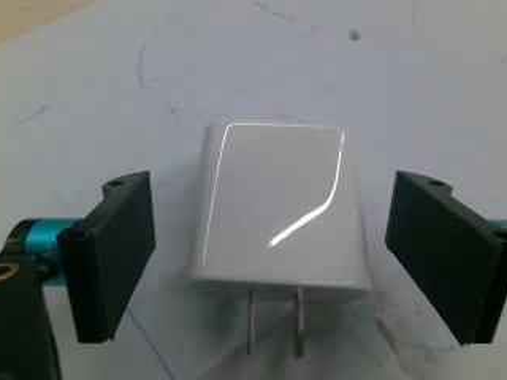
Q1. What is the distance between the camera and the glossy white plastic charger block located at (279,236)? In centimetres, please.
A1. 8.7 centimetres

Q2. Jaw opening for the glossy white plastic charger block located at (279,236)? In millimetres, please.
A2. 43 millimetres

